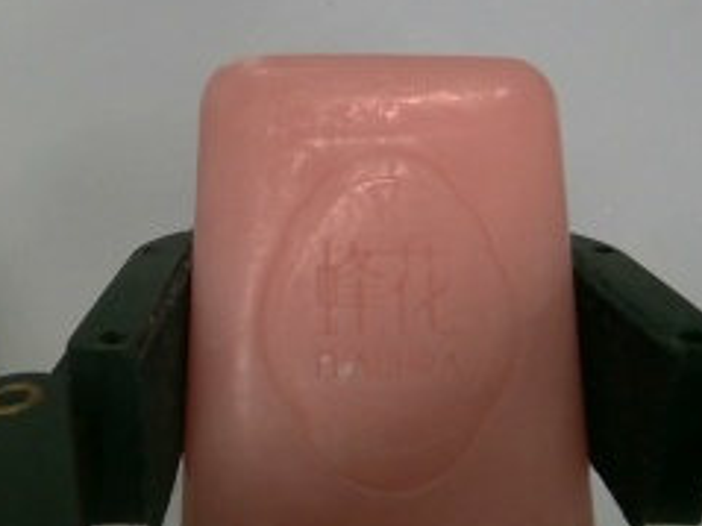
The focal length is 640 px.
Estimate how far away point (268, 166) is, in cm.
7.7
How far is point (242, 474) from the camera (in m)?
0.071
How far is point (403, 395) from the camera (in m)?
0.072
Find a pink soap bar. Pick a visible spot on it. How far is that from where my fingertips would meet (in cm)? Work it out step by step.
Where the fingertips would meet: at (357, 283), depth: about 11.4 cm
Pink soap bar: at (386, 454), depth: about 7.1 cm
Forward = object depth - fingertip depth = 7.1 - 11.4 = -4.3 cm
Right of the fingertips: about 0.0 cm
Down from the fingertips: about 1.6 cm
Total distance = sqrt(forward^2 + right^2 + down^2) = sqrt((-4.3)^2 + 0.0^2 + 1.6^2) = 4.6 cm
